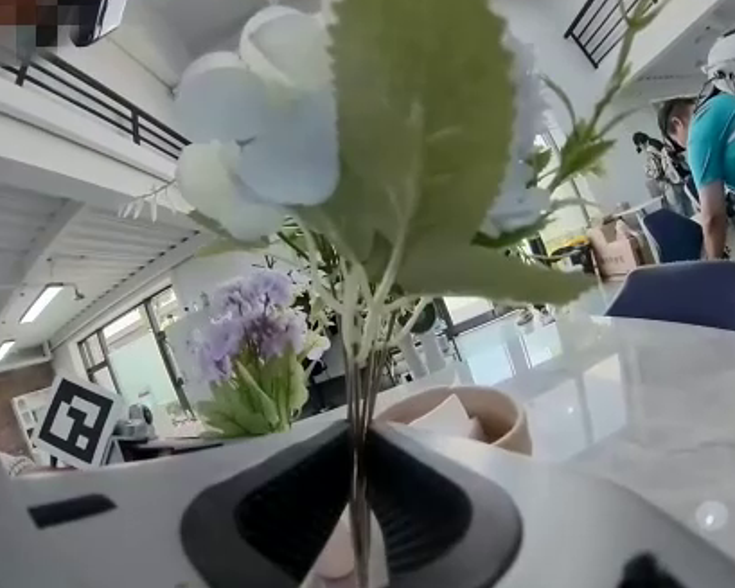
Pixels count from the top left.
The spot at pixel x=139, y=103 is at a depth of 2.31 m.
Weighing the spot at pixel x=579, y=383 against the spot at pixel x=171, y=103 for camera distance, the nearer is the spot at pixel x=579, y=383.
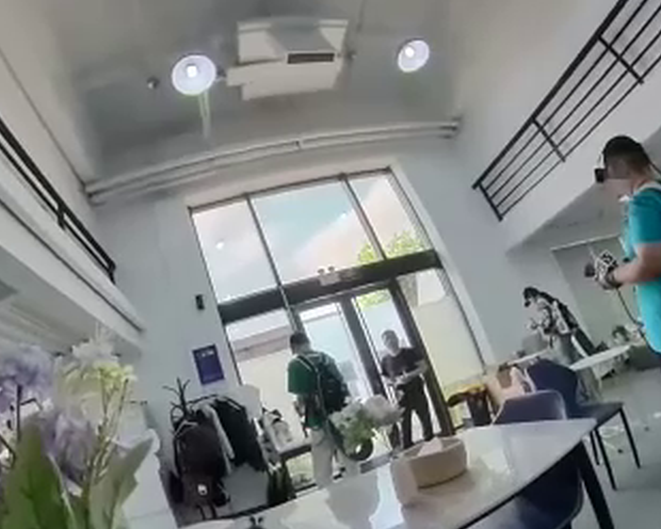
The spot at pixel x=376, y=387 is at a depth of 4.34 m.
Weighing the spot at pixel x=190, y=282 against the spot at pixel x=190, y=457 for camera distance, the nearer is the spot at pixel x=190, y=457.
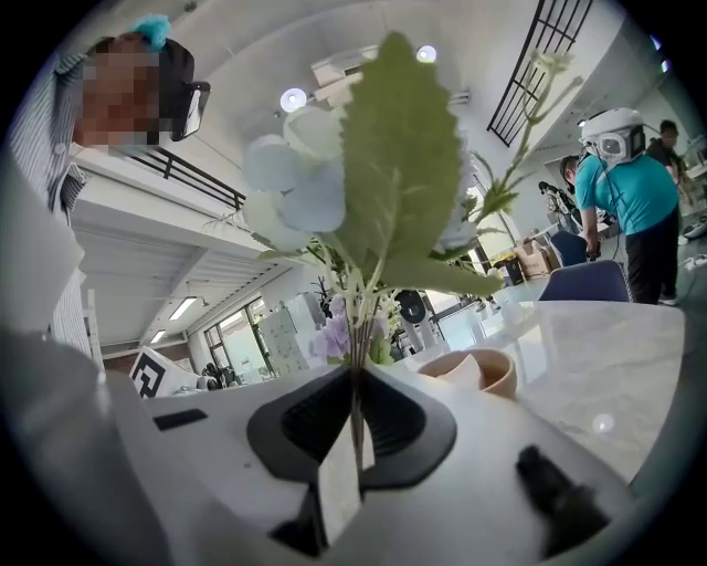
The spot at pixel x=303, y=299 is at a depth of 3.20 m.
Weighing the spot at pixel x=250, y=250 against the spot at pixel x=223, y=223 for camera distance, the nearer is the spot at pixel x=223, y=223.
